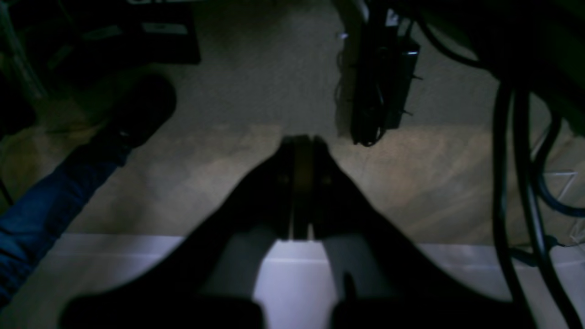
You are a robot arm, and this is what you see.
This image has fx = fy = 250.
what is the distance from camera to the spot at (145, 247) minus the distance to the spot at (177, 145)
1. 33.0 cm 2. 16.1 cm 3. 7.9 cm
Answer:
1
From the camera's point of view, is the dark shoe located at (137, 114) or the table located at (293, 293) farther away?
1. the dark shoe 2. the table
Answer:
2
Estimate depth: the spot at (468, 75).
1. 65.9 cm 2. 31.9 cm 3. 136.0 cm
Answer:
1
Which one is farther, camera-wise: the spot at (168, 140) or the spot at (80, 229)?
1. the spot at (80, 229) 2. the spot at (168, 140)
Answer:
1
